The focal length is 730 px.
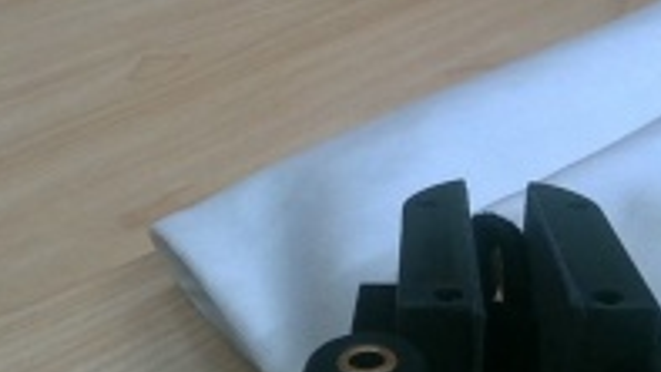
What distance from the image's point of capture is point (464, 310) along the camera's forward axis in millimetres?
74

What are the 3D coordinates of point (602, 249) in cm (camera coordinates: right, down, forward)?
(3.2, 0.7, 8.2)

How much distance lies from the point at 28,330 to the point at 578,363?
138 mm

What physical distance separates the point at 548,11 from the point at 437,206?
0.21 metres

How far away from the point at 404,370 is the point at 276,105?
0.17 metres

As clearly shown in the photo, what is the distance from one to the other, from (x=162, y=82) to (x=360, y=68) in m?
0.06

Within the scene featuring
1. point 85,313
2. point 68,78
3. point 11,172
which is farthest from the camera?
point 68,78

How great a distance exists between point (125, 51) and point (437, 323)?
0.20 metres

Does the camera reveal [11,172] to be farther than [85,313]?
Yes

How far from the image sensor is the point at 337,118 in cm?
22.9

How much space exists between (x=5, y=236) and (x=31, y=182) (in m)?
0.02

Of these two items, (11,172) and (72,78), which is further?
(72,78)

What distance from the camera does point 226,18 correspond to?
0.875 feet

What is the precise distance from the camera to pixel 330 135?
22.3 cm

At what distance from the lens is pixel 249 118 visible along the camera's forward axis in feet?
0.75

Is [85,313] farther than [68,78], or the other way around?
[68,78]

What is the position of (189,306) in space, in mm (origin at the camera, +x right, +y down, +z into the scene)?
(-33, 29, 178)

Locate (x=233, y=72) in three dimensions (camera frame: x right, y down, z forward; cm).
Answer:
(-3.1, -3.7, 24.4)

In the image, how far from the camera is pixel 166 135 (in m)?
0.22

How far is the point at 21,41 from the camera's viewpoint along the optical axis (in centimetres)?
25.2

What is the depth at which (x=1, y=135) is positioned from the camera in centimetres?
21.9

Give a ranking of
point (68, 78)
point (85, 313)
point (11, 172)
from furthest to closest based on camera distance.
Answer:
point (68, 78), point (11, 172), point (85, 313)

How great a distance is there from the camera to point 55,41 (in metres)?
0.25
